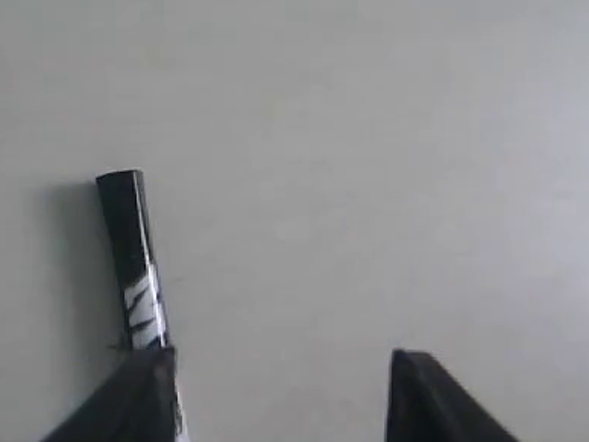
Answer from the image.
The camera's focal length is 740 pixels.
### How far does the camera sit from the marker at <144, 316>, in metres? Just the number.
0.26

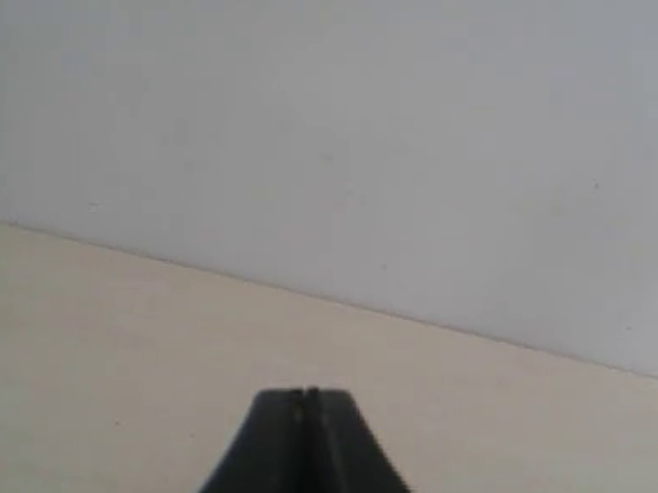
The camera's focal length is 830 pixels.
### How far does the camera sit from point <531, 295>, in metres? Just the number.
0.73

